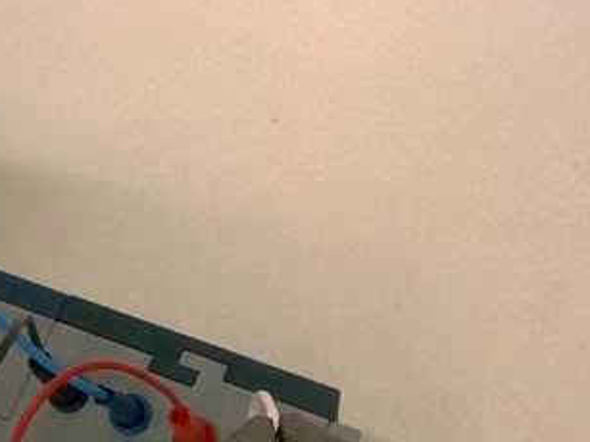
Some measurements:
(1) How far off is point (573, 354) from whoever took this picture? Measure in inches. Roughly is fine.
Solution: Looks like 14 inches.
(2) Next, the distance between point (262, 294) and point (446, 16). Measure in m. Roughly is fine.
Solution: approx 0.17 meters
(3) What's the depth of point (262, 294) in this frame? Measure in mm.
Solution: Its depth is about 364 millimeters.
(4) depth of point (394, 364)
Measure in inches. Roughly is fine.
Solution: Roughly 14 inches from the viewpoint.
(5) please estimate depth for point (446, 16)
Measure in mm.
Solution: Point (446, 16) sits about 428 millimeters away.
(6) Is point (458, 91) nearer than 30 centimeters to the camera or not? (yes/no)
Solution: no
